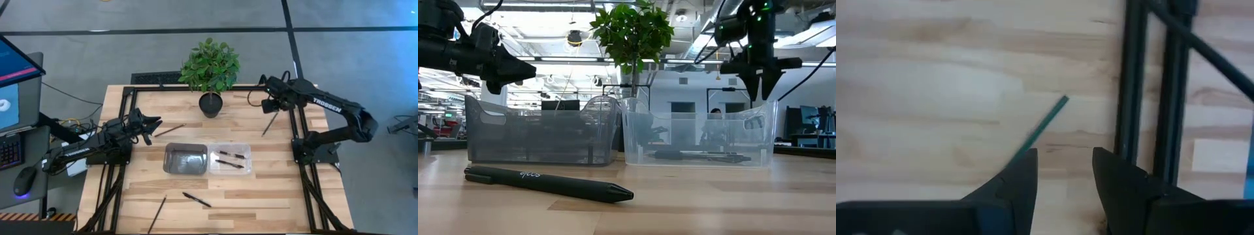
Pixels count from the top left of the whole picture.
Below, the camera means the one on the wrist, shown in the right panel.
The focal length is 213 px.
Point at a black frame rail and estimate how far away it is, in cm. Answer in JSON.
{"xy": [1133, 85], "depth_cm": 24.8}
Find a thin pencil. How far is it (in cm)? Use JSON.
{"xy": [1045, 123], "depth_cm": 24.9}
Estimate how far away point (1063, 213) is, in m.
0.260
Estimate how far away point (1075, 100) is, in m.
0.252
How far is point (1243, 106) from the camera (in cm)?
27.9
